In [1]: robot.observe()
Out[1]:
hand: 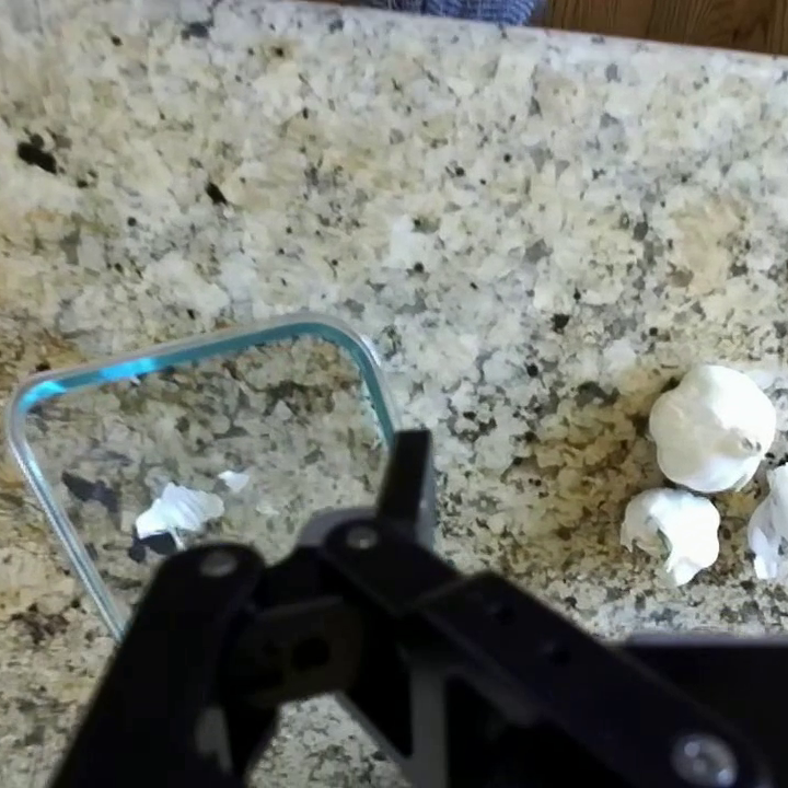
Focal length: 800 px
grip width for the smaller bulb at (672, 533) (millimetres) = 53
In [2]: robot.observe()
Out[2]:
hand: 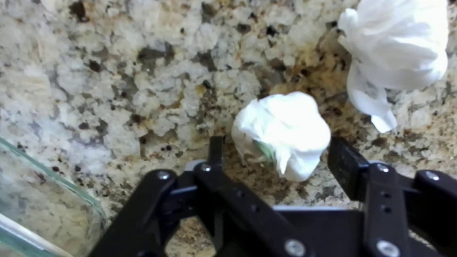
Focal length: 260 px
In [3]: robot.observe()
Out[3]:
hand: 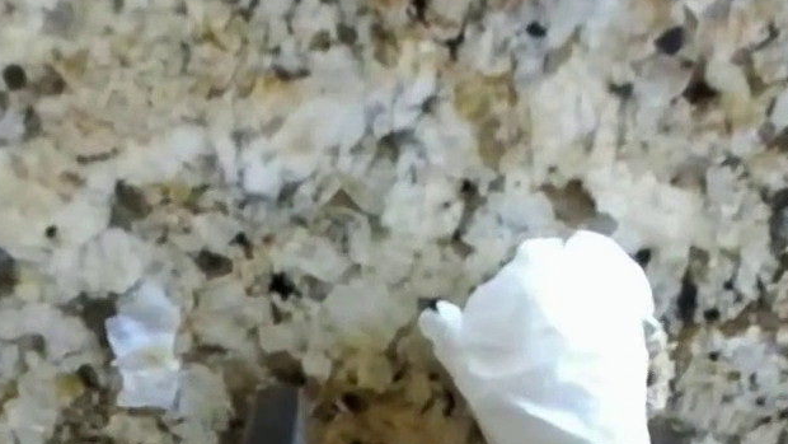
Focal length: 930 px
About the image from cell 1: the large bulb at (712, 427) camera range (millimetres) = 365
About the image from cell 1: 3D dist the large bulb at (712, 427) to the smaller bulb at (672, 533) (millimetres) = 61
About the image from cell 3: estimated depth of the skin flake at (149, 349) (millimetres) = 200
